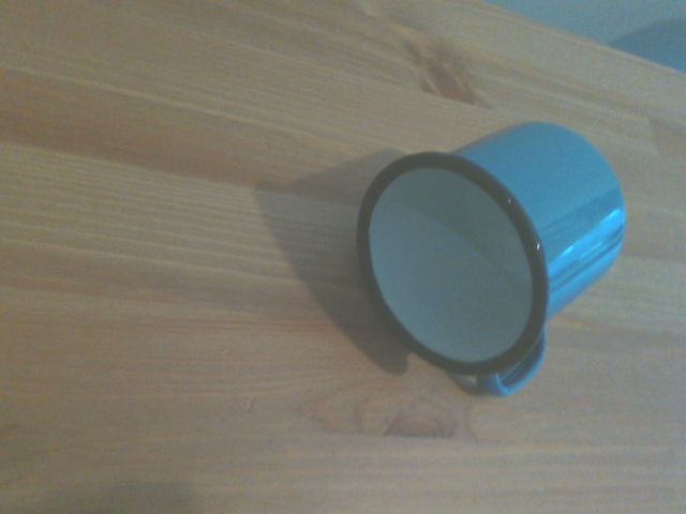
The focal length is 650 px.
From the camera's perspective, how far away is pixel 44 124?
247mm

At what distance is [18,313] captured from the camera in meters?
0.22

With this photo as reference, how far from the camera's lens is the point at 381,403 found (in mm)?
262

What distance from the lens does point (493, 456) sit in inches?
10.77

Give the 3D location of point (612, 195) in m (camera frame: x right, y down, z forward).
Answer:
(0.106, -0.024, 0.259)

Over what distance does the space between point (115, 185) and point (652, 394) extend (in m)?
0.27

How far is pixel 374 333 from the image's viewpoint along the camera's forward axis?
0.27 metres

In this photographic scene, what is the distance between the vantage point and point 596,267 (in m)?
0.26

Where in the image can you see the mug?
[504, 252]

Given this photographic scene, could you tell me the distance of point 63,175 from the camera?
0.793 ft

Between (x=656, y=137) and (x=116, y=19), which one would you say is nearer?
(x=116, y=19)

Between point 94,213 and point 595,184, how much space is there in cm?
19.0

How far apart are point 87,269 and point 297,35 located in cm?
16.3

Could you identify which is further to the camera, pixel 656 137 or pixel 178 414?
pixel 656 137

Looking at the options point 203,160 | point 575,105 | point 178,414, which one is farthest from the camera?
point 575,105

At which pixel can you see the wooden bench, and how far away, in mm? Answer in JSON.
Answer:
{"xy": [162, 269], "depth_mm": 244}

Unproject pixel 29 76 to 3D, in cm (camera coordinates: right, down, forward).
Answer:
(-12.1, -7.0, 25.3)

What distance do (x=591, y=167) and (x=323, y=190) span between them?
0.368 feet

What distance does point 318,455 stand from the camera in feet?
0.79
